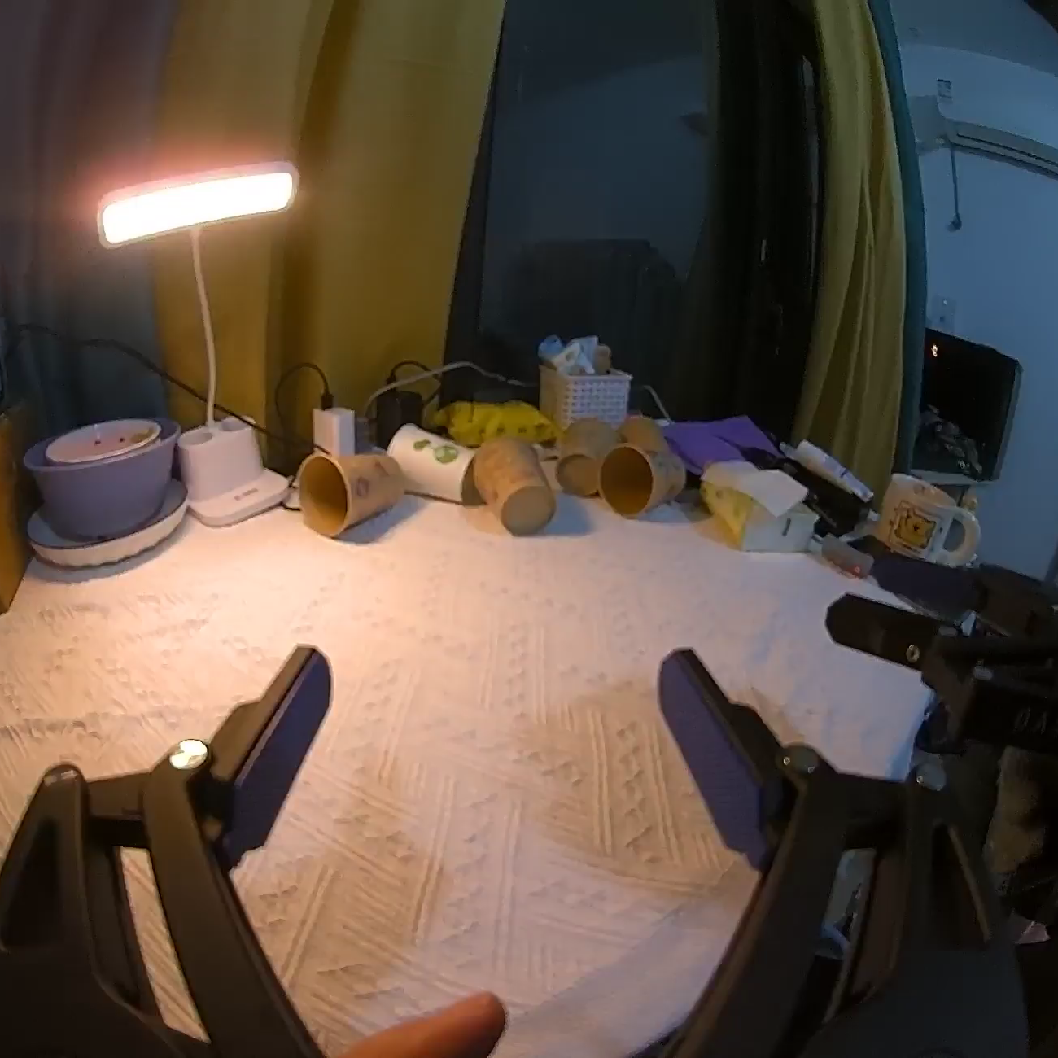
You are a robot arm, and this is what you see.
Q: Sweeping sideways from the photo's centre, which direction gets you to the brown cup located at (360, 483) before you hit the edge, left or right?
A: left
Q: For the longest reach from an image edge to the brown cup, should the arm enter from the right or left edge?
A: right
